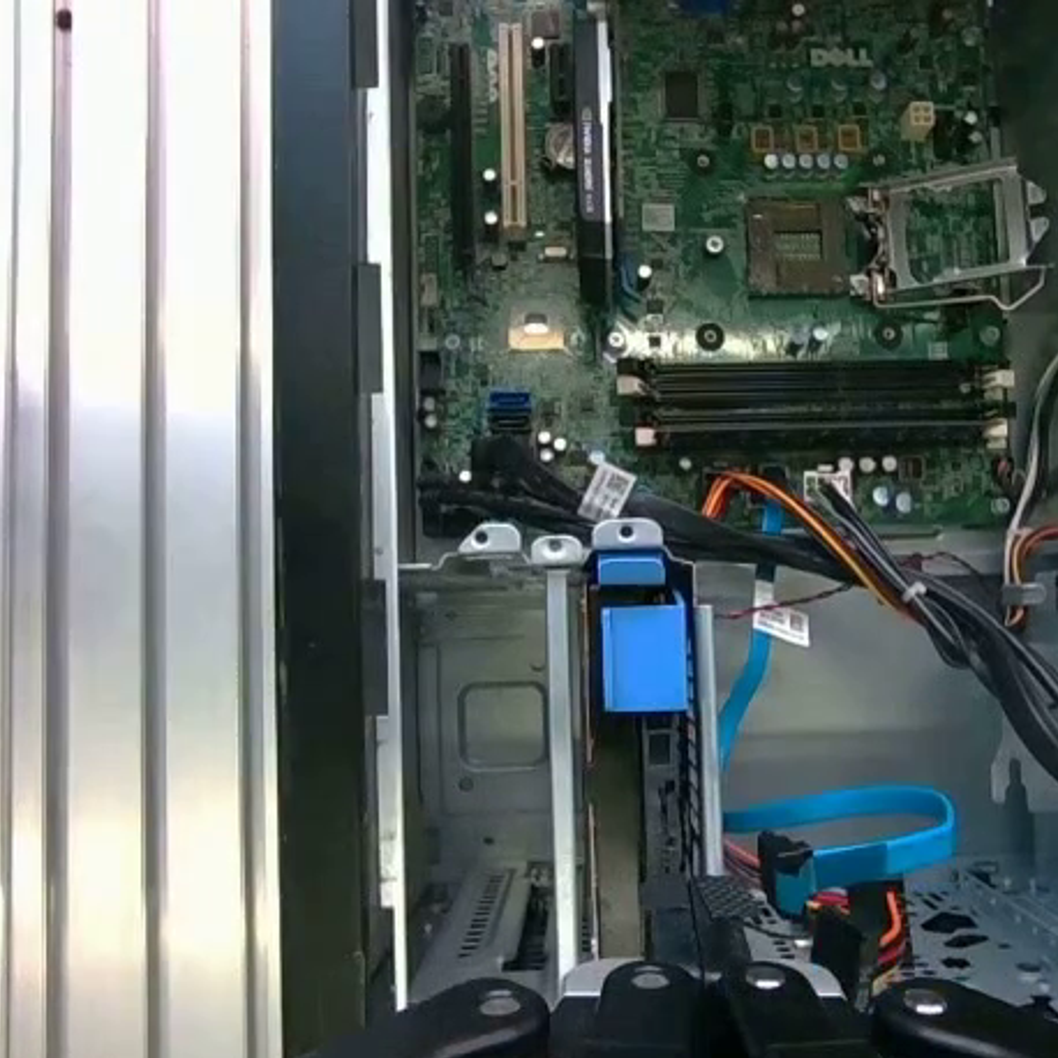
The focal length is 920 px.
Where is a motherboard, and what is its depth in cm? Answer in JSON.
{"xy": [712, 232], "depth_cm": 38.1}
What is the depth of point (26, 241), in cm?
38.7
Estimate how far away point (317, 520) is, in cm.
20.9
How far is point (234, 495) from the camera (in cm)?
38.4
